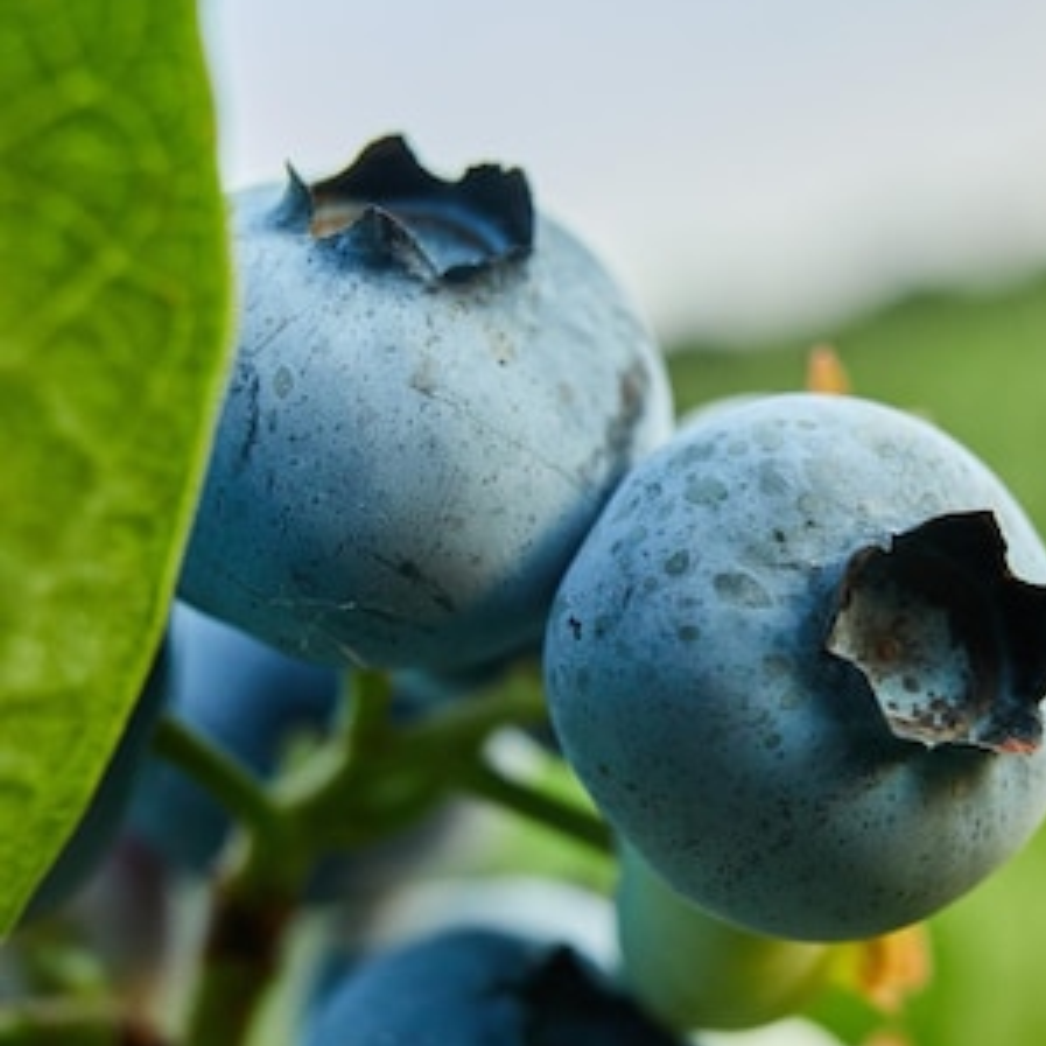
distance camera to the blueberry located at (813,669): 11.4 cm
